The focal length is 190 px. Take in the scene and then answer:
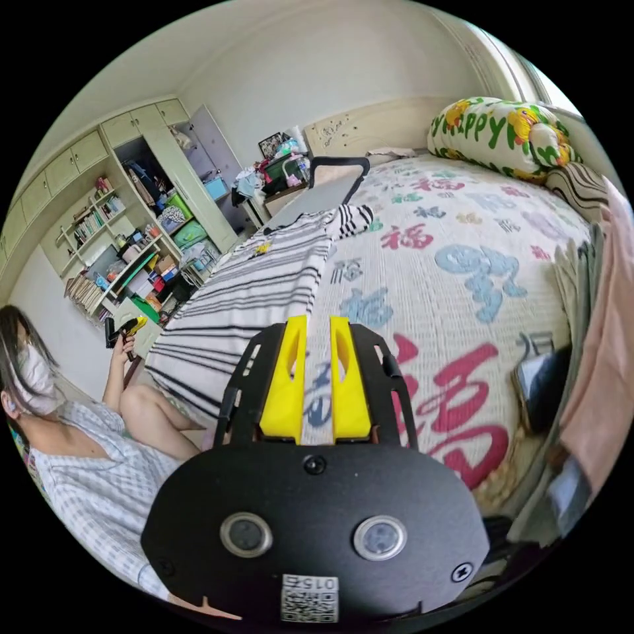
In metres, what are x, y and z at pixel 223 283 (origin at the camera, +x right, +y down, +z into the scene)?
(-0.333, -0.133, 0.623)

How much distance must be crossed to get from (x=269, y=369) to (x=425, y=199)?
0.715 metres

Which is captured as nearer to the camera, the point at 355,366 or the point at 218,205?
the point at 355,366

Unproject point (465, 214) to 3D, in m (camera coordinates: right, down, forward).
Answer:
(0.423, -0.293, 0.366)

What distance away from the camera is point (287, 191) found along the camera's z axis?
183.8 centimetres

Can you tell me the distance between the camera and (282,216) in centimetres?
100.6

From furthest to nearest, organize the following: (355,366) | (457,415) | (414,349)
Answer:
(414,349) > (457,415) > (355,366)

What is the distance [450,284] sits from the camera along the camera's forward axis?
271 mm

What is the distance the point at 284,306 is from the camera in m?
0.388

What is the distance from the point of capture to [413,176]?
2.418ft

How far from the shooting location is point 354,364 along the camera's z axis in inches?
3.25

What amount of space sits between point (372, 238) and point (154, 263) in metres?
2.913

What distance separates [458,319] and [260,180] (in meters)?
2.631

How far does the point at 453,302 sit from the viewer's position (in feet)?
0.821

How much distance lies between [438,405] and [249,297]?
46.1cm

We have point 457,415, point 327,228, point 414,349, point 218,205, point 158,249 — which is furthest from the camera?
point 218,205

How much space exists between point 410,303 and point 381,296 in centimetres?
5.5

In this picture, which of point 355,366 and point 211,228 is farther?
point 211,228

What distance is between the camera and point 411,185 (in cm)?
62.4

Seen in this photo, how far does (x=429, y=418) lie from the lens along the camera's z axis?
174 millimetres

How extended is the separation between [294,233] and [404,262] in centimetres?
44.6

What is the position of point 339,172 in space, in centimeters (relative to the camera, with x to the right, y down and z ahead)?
(22.1, -133.8, 137.4)

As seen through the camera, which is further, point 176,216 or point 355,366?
point 176,216
